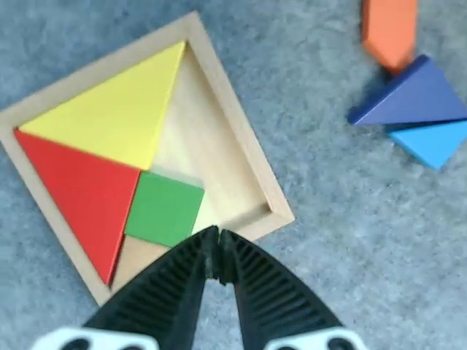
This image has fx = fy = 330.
- If the dark blue triangle at (419, 95) is going to bump into the green square at (166, 203) by moving sideways, it has to move which way in the picture, right or left?
Options: left | right
- left
- If you're looking at the green square at (166, 203) in the image and want to look at the dark blue triangle at (419, 95) next, which way do you shift your gaze, left or right?
Options: left | right
- right
- Drag the yellow triangle at (112, 120) horizontally toward the nearest side edge of the frame. Which of its sides is at the front, left or right?
Options: right | left
- left
